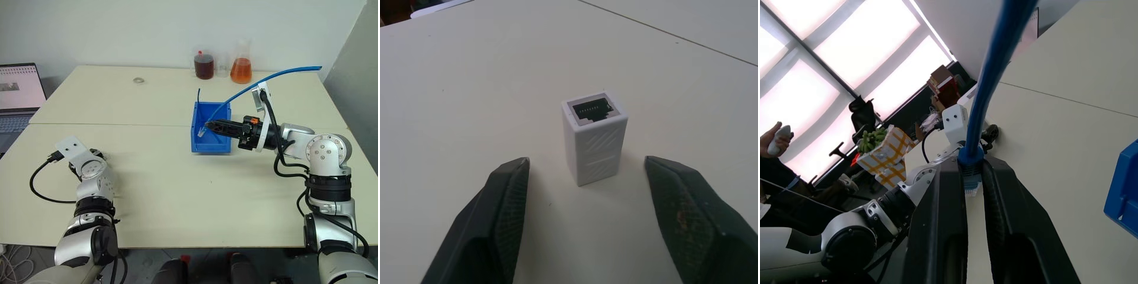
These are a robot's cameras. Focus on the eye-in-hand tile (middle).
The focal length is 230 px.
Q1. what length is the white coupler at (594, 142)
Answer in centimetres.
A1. 3.6

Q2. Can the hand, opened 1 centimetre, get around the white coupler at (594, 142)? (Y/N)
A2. N

